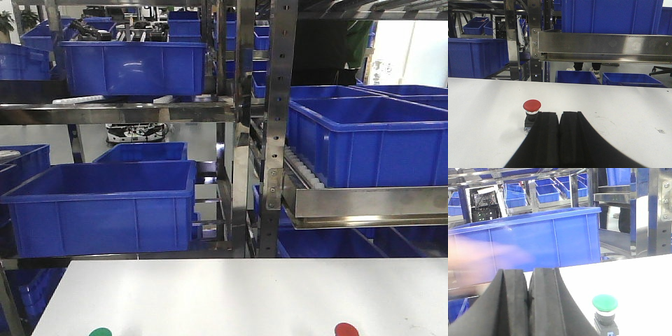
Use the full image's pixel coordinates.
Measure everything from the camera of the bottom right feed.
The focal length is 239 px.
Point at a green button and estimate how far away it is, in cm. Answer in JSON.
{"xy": [605, 304], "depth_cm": 35.2}
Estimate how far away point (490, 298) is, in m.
0.090
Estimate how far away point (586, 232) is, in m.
0.711
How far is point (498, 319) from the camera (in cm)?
8.0
